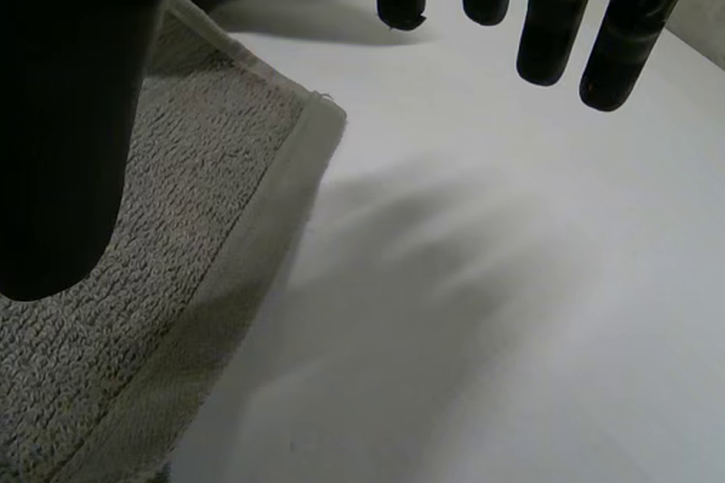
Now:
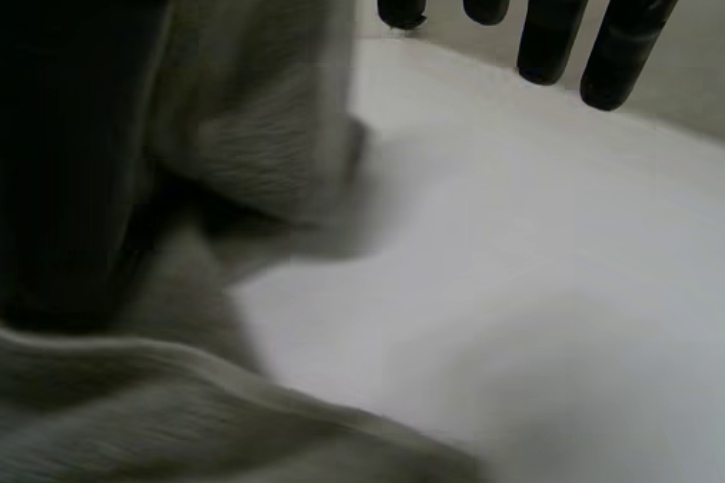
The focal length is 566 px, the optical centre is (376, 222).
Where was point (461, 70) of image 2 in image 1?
out of view
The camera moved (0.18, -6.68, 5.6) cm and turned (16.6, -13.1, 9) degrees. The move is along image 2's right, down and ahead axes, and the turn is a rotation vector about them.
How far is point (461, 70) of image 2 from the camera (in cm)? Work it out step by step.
In image 1: out of view, so can't triangulate
Estimated depth ≈ 79.5 cm
